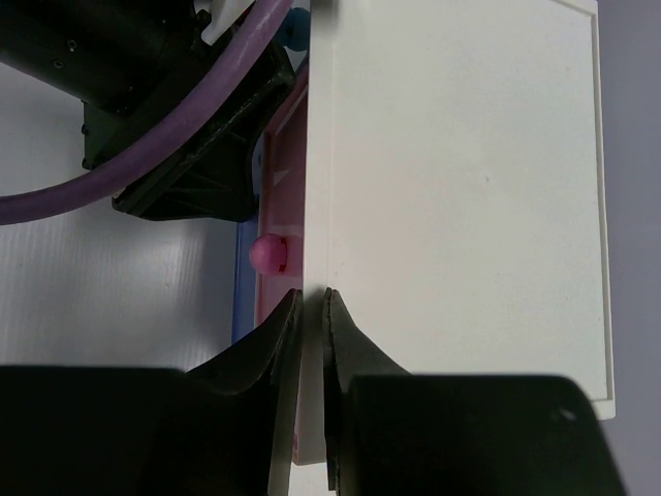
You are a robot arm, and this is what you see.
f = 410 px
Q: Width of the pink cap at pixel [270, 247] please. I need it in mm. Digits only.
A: 16
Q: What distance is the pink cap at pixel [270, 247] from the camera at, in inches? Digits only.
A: 6.9
